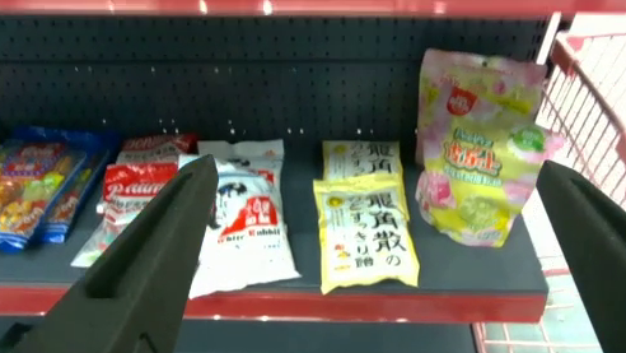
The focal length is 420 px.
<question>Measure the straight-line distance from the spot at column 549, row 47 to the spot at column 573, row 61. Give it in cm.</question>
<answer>5.8</answer>
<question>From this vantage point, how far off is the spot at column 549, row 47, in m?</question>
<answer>0.493</answer>
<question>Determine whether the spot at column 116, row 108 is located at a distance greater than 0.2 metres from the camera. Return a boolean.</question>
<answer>true</answer>
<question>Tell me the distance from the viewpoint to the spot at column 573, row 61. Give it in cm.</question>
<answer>44.3</answer>
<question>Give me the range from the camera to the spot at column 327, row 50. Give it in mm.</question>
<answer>522</answer>
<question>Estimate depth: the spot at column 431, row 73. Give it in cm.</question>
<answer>49.1</answer>
